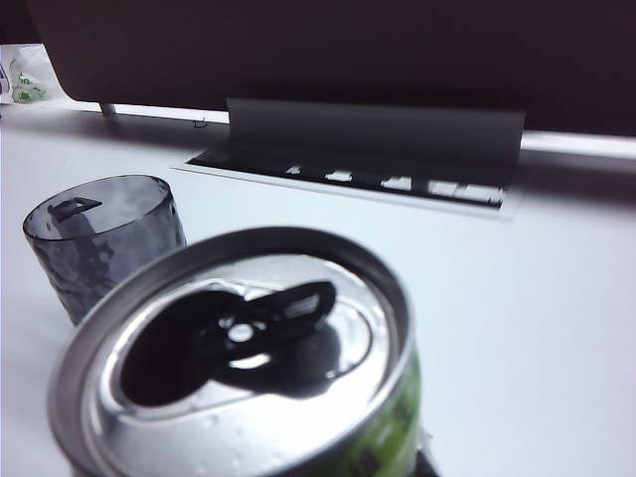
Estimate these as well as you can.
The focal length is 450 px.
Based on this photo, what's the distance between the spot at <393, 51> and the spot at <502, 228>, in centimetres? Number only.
23.7
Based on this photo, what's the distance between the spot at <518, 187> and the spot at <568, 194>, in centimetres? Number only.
4.2
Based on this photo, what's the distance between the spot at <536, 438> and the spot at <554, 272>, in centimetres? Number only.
13.7
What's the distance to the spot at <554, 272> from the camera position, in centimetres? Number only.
31.5
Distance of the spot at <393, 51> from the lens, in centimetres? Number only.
48.7
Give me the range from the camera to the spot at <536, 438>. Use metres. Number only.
0.213
